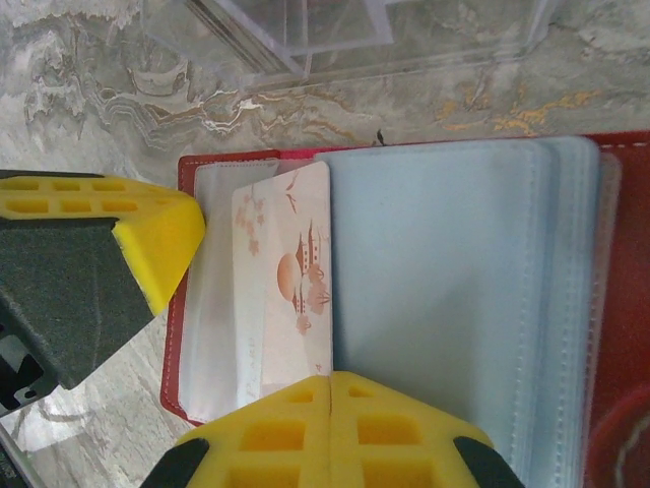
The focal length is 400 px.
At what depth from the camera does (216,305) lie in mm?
139

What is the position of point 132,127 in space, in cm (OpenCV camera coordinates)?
(-9.3, -5.6, 18.9)

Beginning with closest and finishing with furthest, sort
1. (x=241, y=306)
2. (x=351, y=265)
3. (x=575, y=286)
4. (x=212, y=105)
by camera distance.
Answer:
(x=575, y=286)
(x=351, y=265)
(x=241, y=306)
(x=212, y=105)

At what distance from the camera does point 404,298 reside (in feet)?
0.282

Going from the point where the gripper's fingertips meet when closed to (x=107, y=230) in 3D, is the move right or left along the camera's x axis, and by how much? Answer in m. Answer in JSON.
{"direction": "left", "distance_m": 0.063}

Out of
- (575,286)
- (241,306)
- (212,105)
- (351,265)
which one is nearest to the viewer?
(575,286)

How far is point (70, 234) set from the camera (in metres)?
0.106

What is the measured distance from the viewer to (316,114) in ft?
0.394

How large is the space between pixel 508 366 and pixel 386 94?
0.238 ft

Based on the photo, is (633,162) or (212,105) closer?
(633,162)

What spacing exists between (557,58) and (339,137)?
5.6cm

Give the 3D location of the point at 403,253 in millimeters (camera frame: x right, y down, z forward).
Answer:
(17, 2, 86)

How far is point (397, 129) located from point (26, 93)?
0.987 feet

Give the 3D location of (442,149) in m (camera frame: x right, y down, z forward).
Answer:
(0.024, -0.019, 0.082)

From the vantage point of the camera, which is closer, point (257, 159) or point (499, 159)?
point (499, 159)

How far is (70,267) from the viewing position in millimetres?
109

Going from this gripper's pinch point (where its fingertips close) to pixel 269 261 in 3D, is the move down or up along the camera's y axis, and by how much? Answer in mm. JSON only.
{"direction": "up", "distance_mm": 30}

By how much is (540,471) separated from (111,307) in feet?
0.387

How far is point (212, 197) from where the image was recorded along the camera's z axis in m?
0.145

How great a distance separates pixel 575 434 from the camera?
2.79 inches

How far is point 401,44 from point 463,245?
58 mm

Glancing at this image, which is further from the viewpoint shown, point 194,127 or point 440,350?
point 194,127

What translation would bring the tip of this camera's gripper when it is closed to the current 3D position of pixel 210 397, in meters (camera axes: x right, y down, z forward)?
(-0.042, 0.019, 0.048)

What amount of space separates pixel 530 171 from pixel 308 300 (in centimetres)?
5.9

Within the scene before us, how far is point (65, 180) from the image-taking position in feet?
0.444

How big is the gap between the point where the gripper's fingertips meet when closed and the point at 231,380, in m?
0.052

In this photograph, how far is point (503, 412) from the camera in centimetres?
7.4
